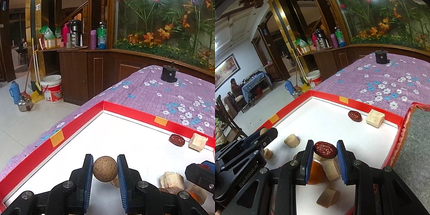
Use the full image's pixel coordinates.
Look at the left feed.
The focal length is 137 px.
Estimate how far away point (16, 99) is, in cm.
171.1
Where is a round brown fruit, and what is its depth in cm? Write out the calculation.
Position in the image: (105, 169)
Edge pixels: (105, 155), (105, 182)
Size in the image = 182 - 155 = 27 px
Physical size ≈ 2.3 cm
Distance = focal length · physical size / size in the image = 137 · 2.3 / 27 = 11.7 cm
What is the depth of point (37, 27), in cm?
139.1
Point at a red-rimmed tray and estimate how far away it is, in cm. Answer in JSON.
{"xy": [128, 111], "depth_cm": 26.8}
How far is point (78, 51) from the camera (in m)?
1.318
